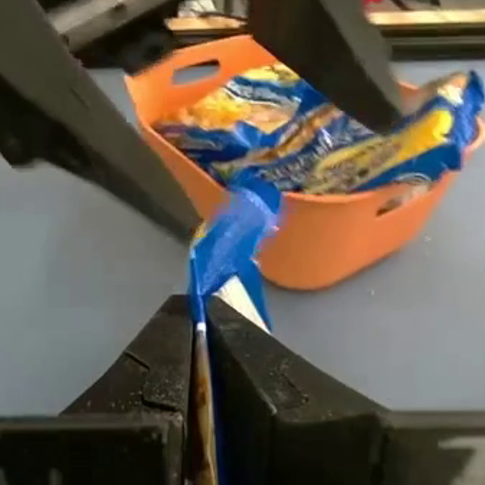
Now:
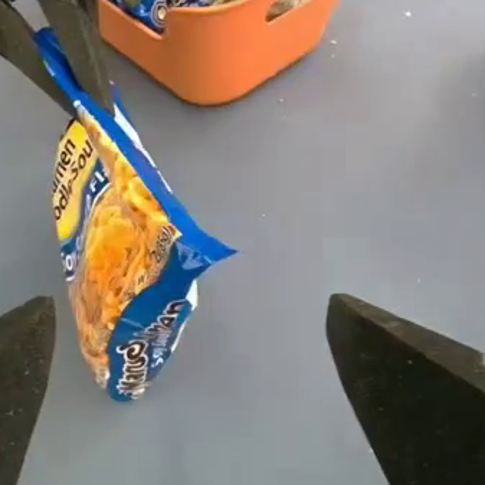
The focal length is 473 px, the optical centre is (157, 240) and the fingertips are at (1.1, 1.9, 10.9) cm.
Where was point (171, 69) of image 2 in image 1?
[269, 251]
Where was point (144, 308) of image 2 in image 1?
out of view
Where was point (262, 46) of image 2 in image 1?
[365, 239]
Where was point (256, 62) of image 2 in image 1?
[356, 253]
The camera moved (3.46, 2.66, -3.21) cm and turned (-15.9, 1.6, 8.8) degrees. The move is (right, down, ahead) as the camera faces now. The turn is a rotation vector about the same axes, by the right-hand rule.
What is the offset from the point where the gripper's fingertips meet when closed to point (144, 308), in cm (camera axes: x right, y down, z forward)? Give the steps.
In image 1: out of view, so can't triangulate
Estimated depth ≈ 13.9 cm
Right of the camera = (x - centre x) × depth / focal length = (144 - 157) × 13.9 / 473 = -0.4 cm
Down from the camera = (y - centre y) × depth / focal length = (308 - 240) × 13.9 / 473 = 2.0 cm
Offset = (right, down, depth) - fingertips = (-0.4, 2.0, 13.9) - (1.1, 1.9, 10.9) = (-1.5, 0.1, 3.0) cm
Would the fingertips close on that exact spot? no
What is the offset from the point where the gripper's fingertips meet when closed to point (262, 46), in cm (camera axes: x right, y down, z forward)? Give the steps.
In image 1: (365, 239)
Lens distortion: small
Without the rotation = (365, 239) rotated by (15.9, -1.6, -8.8) degrees = (346, 73)
Disparity in x = 346 - 262 = 84 px
Pixels from centre = 346 - 157 = 189 px
Depth = (focal length × move right - pixels from centre × move ahead) / disparity = (473 × 3.46 - 189 × (-3.21)) / 84 = (1636.58 - (-606.69)) / 84 = 2243.27 / 84 = 26.7 cm
Right of the camera = (x - centre x) × depth / focal length = (262 - 157) × 26.7 / 473 = 5.9 cm
Down from the camera = (y - centre y) × depth / focal length = (46 - 240) × 26.7 / 473 = -11.0 cm
Offset = (right, down, depth) - fingertips = (5.9, -11.0, 26.7) - (1.1, 1.9, 10.9) = (4.8, -12.9, 15.8) cm
Would the fingertips close on that exact spot? no
